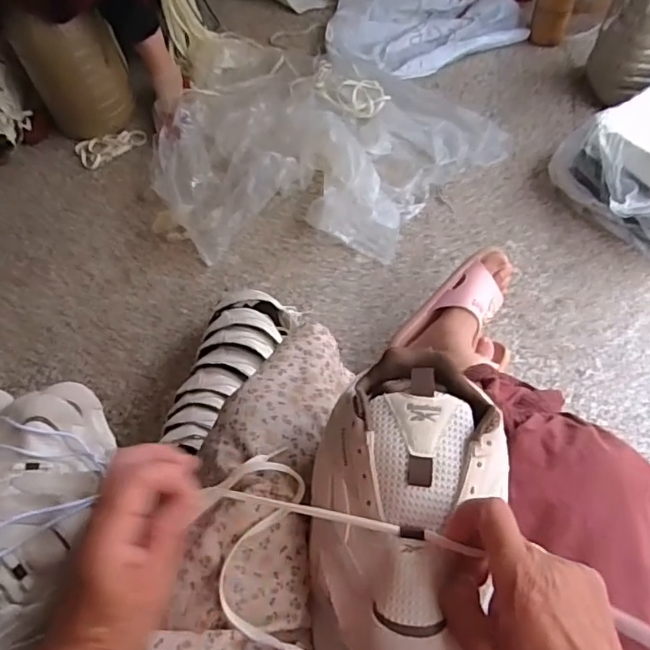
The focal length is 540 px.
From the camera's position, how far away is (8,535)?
527 mm

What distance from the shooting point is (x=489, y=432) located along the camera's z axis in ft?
1.18

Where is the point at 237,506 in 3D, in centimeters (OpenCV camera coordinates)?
(-6.4, 13.3, 39.7)

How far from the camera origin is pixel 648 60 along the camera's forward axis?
1.13 m

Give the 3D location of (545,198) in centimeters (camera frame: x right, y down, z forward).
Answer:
(45.1, -25.8, 110.6)

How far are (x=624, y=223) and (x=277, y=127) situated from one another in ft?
2.35

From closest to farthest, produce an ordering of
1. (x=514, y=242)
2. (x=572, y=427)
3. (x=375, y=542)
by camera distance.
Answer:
(x=375, y=542) < (x=572, y=427) < (x=514, y=242)

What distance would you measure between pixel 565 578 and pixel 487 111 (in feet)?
3.90

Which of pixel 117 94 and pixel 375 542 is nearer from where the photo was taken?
pixel 375 542

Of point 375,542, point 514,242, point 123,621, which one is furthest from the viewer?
point 514,242

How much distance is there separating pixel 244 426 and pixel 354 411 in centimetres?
11.4

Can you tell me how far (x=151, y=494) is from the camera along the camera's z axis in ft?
1.07

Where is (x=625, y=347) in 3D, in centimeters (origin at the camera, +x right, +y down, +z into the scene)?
(50.6, 3.8, 91.2)

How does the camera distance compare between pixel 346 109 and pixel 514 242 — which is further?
pixel 346 109

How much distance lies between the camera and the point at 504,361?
840mm

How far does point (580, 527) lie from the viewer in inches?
15.35

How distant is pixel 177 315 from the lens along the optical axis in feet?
3.27

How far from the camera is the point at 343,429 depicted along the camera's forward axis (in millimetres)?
381

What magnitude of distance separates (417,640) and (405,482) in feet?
0.29

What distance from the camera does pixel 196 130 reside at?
1.20 meters

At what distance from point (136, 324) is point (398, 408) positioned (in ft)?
2.41

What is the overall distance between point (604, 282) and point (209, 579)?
0.88 m

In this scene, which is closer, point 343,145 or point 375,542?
point 375,542
